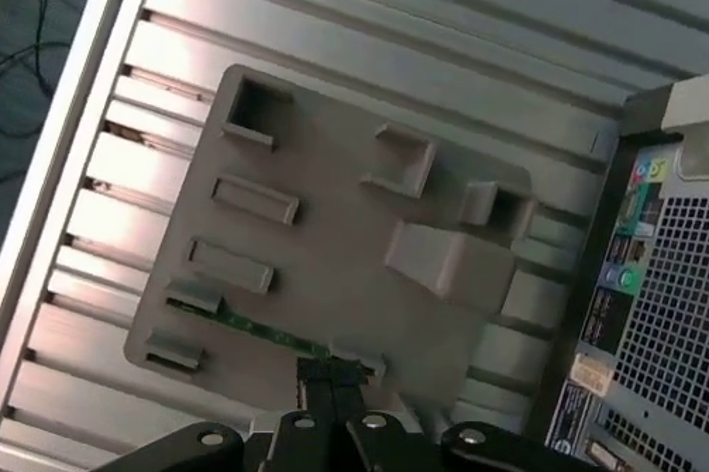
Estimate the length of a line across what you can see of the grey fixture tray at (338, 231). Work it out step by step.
Actual size ~ 21.6 cm
Edge pixels: (175, 209), (484, 322)
Apparent size = sqrt((484 - 175)**2 + (322 - 209)**2) = 329 px
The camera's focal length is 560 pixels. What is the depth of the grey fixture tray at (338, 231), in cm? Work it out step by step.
Distance from the camera = focal length * actual size / apparent size = 560 * 21.6 / 329 = 36.8 cm
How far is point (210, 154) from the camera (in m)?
0.364
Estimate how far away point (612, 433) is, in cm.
30.6
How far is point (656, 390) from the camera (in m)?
0.281
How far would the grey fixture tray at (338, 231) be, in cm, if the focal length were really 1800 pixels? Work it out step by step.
Distance from the camera = focal length * actual size / apparent size = 1800 * 21.6 / 329 = 118.2 cm
